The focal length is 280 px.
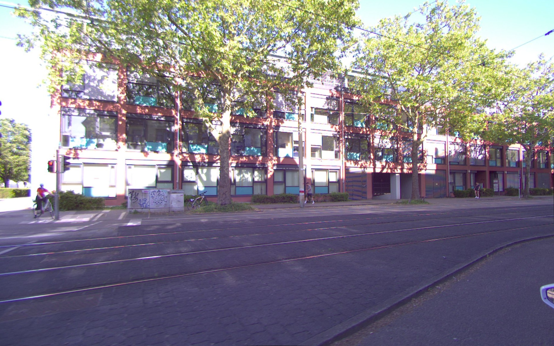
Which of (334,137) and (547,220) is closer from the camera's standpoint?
(547,220)

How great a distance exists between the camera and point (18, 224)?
11508 millimetres

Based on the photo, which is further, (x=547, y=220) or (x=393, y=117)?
(x=393, y=117)

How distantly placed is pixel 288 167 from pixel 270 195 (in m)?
4.12

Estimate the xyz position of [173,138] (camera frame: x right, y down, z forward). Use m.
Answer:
(-7.91, -2.62, 21.25)

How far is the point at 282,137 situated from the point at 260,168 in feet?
14.0

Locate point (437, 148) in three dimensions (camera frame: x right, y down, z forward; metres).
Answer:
(18.58, -3.03, 33.32)

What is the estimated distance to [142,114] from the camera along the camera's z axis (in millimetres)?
20503

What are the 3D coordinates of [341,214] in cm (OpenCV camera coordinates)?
(275, 166, 1256)

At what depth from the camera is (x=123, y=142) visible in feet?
66.0

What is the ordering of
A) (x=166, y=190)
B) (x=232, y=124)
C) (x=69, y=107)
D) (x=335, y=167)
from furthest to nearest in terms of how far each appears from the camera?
1. (x=335, y=167)
2. (x=232, y=124)
3. (x=69, y=107)
4. (x=166, y=190)

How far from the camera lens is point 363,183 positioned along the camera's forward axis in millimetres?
28582

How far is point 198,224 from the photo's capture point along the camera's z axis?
380 inches

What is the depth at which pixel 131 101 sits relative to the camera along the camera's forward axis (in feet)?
65.9

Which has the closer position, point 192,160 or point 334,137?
point 192,160

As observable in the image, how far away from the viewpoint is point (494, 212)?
40.1 ft

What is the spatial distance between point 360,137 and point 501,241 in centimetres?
2470

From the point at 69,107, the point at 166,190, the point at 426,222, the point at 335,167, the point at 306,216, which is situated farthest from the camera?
the point at 335,167

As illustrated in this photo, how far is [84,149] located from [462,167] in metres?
38.9

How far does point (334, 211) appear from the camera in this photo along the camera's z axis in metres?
14.8

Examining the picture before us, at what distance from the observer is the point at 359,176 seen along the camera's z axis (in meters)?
28.5

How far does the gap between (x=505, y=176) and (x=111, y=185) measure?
46555 millimetres

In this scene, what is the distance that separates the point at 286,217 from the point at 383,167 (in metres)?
21.2
